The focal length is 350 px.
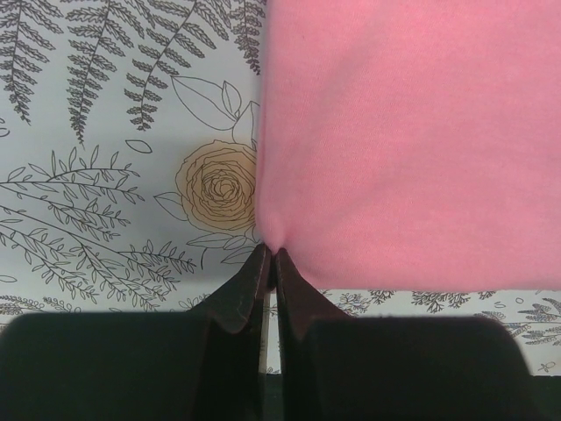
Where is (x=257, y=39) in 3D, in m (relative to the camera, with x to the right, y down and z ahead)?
(-0.005, -0.056, 0.110)

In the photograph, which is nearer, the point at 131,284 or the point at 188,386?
the point at 188,386

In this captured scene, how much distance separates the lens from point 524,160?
13.0cm

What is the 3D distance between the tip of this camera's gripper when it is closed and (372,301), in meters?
0.062

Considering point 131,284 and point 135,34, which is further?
point 131,284

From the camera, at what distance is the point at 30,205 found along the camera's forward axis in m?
0.133

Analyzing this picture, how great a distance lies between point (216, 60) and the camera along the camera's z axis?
112 millimetres

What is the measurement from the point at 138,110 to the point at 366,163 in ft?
0.276

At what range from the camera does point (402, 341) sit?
0.032 m

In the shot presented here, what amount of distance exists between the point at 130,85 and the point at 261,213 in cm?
6.6

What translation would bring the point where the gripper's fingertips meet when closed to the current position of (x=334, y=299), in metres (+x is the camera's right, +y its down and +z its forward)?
(0.031, 0.024, 0.020)

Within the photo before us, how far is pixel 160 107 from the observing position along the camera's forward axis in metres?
0.118

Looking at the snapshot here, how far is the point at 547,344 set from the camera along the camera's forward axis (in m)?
0.201

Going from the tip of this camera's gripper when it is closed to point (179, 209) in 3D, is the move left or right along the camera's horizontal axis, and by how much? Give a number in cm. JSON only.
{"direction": "left", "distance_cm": 3.7}

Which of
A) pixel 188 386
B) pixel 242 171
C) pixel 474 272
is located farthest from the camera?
pixel 474 272

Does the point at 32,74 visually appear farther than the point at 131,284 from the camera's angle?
No

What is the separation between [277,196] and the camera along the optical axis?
13.6cm

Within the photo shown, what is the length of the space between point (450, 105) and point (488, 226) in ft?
0.188

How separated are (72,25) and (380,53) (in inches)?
3.82

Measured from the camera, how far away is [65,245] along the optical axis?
14.2 centimetres

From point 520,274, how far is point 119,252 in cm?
18.0

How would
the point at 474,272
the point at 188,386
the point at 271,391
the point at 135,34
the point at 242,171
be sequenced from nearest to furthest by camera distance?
the point at 188,386 → the point at 135,34 → the point at 242,171 → the point at 474,272 → the point at 271,391

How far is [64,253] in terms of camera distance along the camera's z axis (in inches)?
5.69

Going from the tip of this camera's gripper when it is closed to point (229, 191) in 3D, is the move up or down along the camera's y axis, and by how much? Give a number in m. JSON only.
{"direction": "up", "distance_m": 0.027}

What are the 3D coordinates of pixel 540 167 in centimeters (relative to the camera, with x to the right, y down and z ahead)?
(10.4, -1.8, 13.2)

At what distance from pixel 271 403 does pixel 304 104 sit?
0.573 ft

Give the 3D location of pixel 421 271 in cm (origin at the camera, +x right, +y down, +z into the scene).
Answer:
(6.6, 2.6, 15.3)
